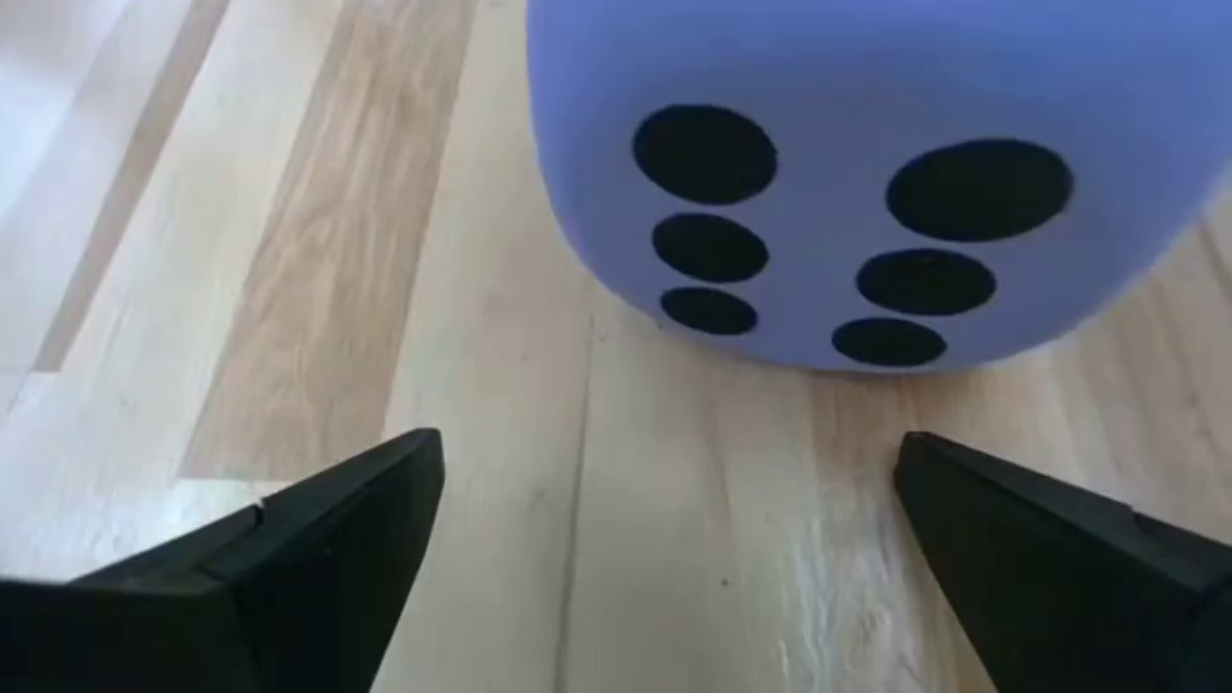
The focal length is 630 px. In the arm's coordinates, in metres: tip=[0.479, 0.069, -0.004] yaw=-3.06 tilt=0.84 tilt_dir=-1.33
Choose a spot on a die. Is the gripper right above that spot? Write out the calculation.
Die: pixel (871, 181)
Spot straight below the gripper: (681, 468)
Error right in the image ≈ 0.026 m
Error up in the image ≈ 0.014 m
Image right, in the arm's axes = (cos(yaw), sin(yaw)) = (cos(-3.06), sin(-3.06)) = (-0.997, -0.082)
Image up, in the arm's axes = (-sin(yaw), cos(yaw)) = (0.082, -0.997)
Move = error right × image right + error up × image up = 0.026 × (-0.997, -0.082) + 0.014 × (0.082, -0.997) = (-0.025, -0.016) m
New position = tip + move = (0.479, 0.069) + (-0.025, -0.016) = (0.454, 0.053) m
Distance to move = √((-0.025)² + (-0.016)²) = 0.030 m
Lined up (within 0.02 m)? 0.030 ≥ 0.02, so no
